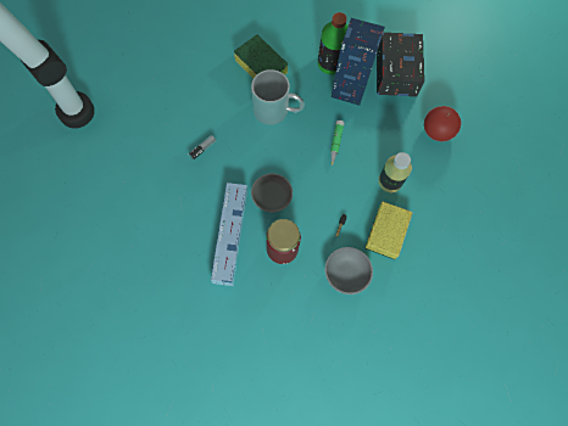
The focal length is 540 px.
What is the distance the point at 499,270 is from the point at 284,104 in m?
0.548

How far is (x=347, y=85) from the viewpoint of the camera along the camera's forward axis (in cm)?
114.9

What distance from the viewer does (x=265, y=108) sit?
1123mm

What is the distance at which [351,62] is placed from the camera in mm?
1069

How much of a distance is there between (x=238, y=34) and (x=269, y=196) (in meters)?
0.422

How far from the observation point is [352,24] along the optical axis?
3.404ft

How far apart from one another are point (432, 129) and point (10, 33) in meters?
0.826

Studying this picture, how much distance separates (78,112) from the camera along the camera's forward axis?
114.6cm

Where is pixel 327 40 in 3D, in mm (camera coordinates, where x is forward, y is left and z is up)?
(1127, -92, 365)

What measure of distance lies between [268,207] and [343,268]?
0.196 m

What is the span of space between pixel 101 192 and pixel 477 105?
849 mm

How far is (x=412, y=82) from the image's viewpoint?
1162 mm

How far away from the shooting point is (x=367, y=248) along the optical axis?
1.098 m

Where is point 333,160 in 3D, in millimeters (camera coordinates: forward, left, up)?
(1151, -105, 114)

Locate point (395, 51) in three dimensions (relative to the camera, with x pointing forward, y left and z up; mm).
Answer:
(1180, -245, 355)

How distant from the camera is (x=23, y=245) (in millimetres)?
1085

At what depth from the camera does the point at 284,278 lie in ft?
3.543

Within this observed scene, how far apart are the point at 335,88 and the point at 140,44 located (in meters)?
0.479
